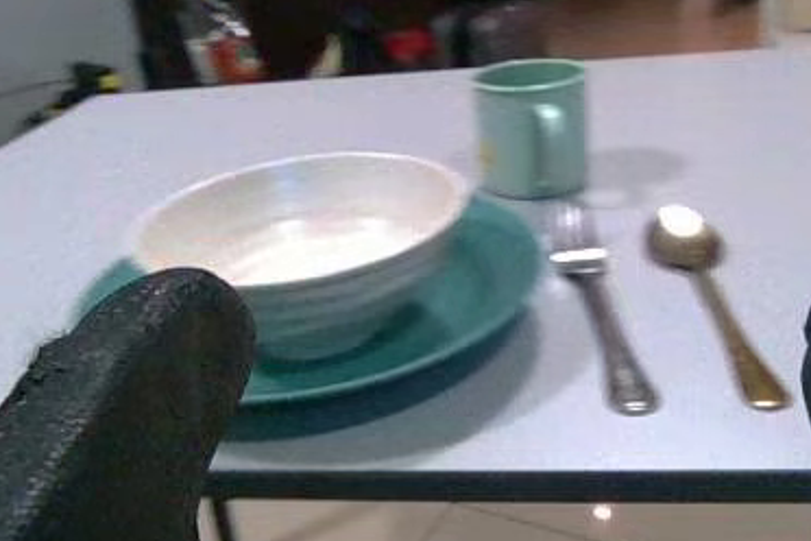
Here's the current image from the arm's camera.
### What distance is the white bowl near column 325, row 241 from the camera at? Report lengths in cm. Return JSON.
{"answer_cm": 46.0}

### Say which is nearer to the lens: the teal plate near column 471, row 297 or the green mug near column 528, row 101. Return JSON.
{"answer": "teal plate"}

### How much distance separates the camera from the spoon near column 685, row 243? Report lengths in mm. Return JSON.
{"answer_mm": 480}

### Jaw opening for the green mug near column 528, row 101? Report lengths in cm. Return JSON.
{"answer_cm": 7.0}

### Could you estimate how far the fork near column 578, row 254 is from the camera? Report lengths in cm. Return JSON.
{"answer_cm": 50.3}

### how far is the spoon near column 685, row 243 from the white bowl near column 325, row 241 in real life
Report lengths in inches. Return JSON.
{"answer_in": 7.6}

